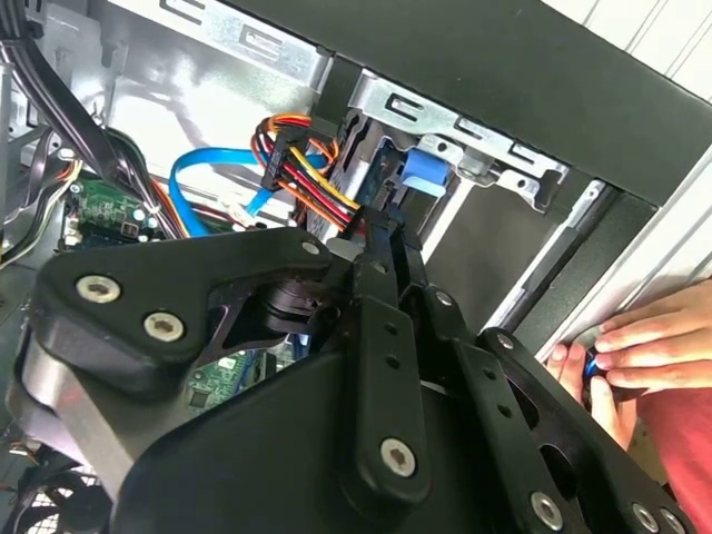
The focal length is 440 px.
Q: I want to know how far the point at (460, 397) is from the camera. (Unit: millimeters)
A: 90 millimeters
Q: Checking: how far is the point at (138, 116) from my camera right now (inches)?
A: 11.5 inches
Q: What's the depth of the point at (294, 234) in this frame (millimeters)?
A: 112 millimeters
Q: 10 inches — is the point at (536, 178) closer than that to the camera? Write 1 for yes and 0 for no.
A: 1
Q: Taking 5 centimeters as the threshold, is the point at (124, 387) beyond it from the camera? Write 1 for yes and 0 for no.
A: 1
